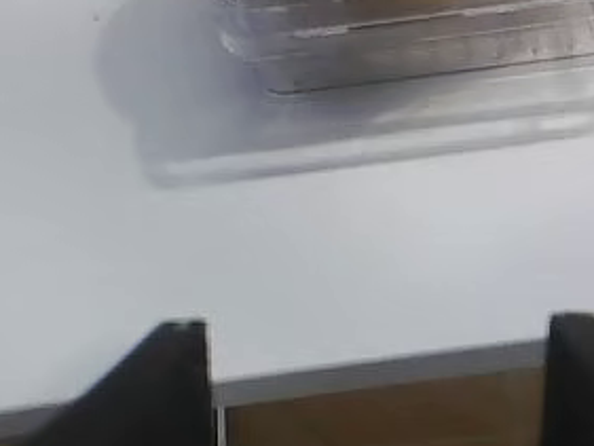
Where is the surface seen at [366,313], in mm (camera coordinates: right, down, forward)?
(19, 25, 285)

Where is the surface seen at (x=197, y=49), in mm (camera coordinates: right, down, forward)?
(-33, -57, 344)

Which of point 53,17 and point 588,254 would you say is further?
point 53,17

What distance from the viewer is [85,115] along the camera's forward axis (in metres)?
0.34

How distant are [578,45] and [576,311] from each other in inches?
3.48

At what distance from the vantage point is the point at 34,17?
36.1cm

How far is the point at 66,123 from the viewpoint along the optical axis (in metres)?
0.33

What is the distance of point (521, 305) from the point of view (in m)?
0.28

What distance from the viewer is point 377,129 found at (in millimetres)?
318

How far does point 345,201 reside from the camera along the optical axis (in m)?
0.30

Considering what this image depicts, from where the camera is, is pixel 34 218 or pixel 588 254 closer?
pixel 588 254

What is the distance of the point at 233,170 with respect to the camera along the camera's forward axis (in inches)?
12.45

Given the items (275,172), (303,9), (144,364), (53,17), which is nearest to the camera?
(144,364)

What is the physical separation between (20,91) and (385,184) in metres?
0.13

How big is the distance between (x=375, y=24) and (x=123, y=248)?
0.320 feet

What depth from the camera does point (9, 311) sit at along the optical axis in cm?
29.9

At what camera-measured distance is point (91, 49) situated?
0.35 metres

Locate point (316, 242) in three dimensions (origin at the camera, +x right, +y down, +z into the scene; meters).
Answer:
(0.006, 0.005, 0.299)

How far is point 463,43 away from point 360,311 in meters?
0.09

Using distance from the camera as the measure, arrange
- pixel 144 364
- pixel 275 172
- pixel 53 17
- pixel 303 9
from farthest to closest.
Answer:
1. pixel 53 17
2. pixel 275 172
3. pixel 303 9
4. pixel 144 364

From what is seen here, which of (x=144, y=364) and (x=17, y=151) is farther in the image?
(x=17, y=151)

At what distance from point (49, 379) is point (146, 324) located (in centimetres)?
2.9

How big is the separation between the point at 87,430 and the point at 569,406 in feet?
0.16
